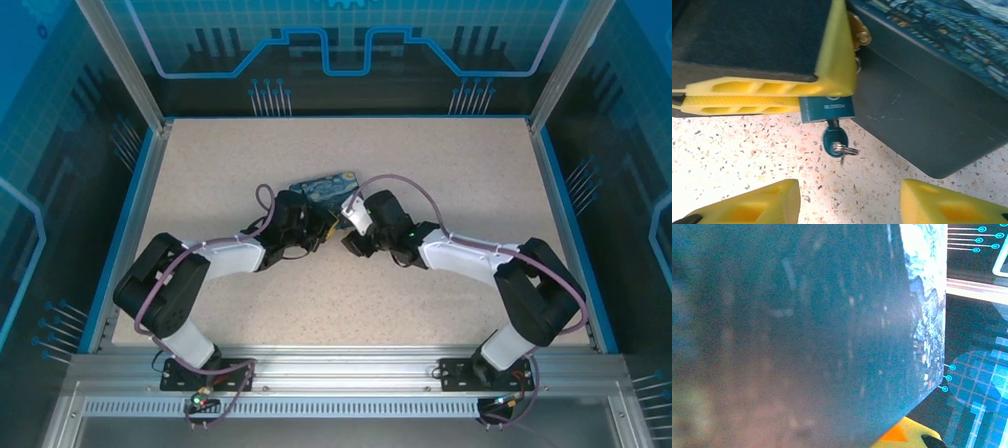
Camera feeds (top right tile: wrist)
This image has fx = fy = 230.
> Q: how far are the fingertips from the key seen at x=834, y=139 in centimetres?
The key seen at x=834, y=139 is 2.2 cm away.
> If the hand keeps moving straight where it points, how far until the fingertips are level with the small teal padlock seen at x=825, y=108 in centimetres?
That'd be 1.5 cm.
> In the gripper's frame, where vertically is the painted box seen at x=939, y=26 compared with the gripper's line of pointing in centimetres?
Just 6.0 cm up.
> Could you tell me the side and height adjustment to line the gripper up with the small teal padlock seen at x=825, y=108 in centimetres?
Translate 1.0 cm left and 3.0 cm up.
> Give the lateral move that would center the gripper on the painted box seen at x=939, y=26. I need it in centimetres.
That's 3.6 cm right.
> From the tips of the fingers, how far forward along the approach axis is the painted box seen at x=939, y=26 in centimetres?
Roughly 2.9 cm.
